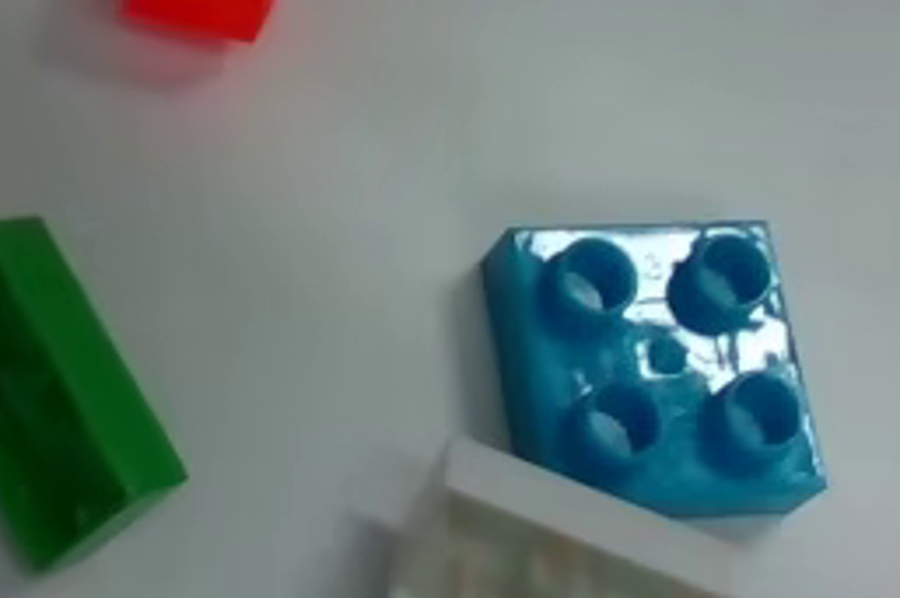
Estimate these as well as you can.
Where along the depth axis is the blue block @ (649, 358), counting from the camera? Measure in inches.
9.1 in
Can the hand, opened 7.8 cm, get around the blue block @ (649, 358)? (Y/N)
Y
